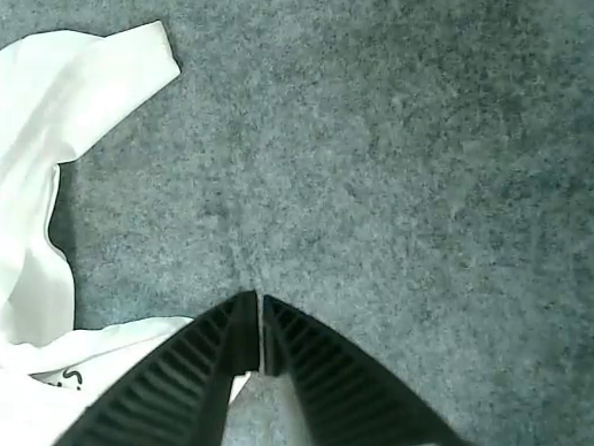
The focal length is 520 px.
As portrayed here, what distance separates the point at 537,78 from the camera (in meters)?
0.230

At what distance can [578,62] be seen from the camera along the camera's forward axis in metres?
0.228

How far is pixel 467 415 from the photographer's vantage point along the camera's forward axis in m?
0.257

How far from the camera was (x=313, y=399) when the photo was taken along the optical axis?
0.314 feet

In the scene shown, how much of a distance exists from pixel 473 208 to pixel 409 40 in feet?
0.268

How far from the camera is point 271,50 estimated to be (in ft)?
0.788

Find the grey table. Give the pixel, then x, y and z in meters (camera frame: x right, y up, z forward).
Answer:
(438, 150), at (0.065, 0.034, 0.239)

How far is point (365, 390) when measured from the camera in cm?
9.7

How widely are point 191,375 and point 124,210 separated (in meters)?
0.174

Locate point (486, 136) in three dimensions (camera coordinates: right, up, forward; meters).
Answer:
(0.086, 0.039, 0.236)

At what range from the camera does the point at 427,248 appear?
0.811ft

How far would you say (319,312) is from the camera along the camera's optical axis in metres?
0.257

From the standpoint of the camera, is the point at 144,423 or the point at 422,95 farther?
the point at 422,95

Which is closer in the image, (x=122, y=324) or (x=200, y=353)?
(x=200, y=353)

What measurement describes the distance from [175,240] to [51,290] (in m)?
0.073

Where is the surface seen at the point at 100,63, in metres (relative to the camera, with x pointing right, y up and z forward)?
(-0.091, 0.073, 0.238)

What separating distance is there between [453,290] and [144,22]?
0.194 m

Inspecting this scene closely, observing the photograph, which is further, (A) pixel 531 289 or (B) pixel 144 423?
(A) pixel 531 289
